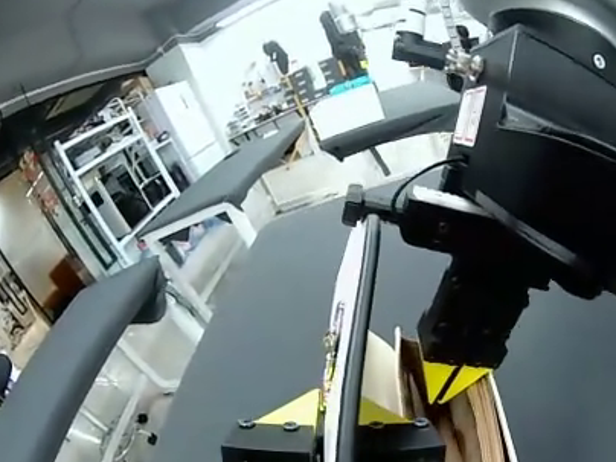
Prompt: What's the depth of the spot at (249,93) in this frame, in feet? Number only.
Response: 18.4

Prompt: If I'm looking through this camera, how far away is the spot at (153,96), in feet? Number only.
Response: 13.5

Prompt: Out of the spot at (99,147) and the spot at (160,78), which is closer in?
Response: spot at (99,147)

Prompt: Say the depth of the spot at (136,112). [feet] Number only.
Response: 13.6

